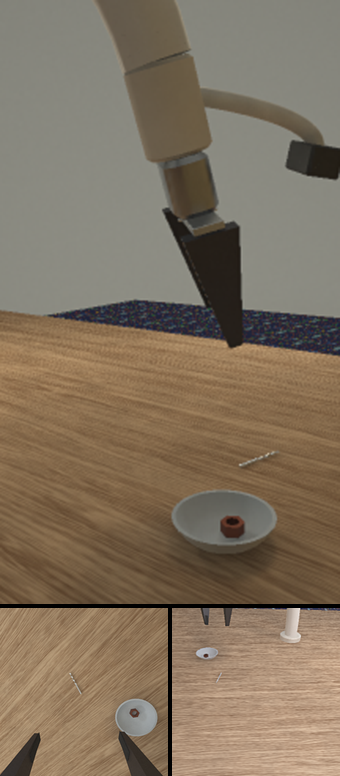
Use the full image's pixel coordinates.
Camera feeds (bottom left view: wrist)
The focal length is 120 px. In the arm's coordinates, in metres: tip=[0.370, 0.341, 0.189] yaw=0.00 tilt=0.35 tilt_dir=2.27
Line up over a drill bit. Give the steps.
Drill bit: at (76, 684)
Spot straight below the gripper: (93, 703)
Error right in the image: about -0.039 m
Error up in the image: about 0.042 m
Image right, in the arm's axes = (cos(yaw), sin(yaw)) = (cos(0.00), sin(0.00)) = (1.000, 0.000)
Image up, in the arm's axes = (-sin(yaw), cos(yaw)) = (0.000, 1.000)
Move = error right * image right + error up * image up = -0.039 * (1.000, 0.000) + 0.042 * (0.000, 1.000) = (-0.039, 0.042) m
Target = tip + move = (0.370, 0.341) + (-0.039, 0.042) = (0.331, 0.383) m
Distance to move = sqrt((-0.039)^2 + 0.042^2) = 0.057 m
Already lined up (within 0.02 m)? 0.057 >= 0.02, so no
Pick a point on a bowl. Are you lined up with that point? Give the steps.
Bowl: at (137, 722)
Spot straight below the gripper: (93, 703)
Error right in the image: about 0.093 m
Error up in the image: about -0.037 m
Image right, in the arm's axes = (cos(yaw), sin(yaw)) = (cos(0.00), sin(0.00)) = (1.000, 0.000)
Image up, in the arm's axes = (-sin(yaw), cos(yaw)) = (0.000, 1.000)
Move = error right * image right + error up * image up = 0.093 * (1.000, 0.000) + (-0.037) * (0.000, 1.000) = (0.093, -0.037) m
Target = tip + move = (0.370, 0.341) + (0.093, -0.037) = (0.463, 0.304) m
Distance to move = sqrt(0.093^2 + (-0.037)^2) = 0.100 m
Lined up (within 0.02 m)? 0.100 >= 0.02, so no
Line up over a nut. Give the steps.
Nut: at (135, 715)
Spot straight below the gripper: (93, 703)
Error right in the image: about 0.086 m
Error up in the image: about -0.019 m
Image right, in the arm's axes = (cos(yaw), sin(yaw)) = (cos(0.00), sin(0.00)) = (1.000, 0.000)
Image up, in the arm's axes = (-sin(yaw), cos(yaw)) = (0.000, 1.000)
Move = error right * image right + error up * image up = 0.086 * (1.000, 0.000) + (-0.019) * (0.000, 1.000) = (0.086, -0.019) m
Target = tip + move = (0.370, 0.341) + (0.086, -0.019) = (0.456, 0.322) m
Distance to move = sqrt(0.086^2 + (-0.019)^2) = 0.088 m
Already lined up (within 0.02 m)? 0.088 >= 0.02, so no
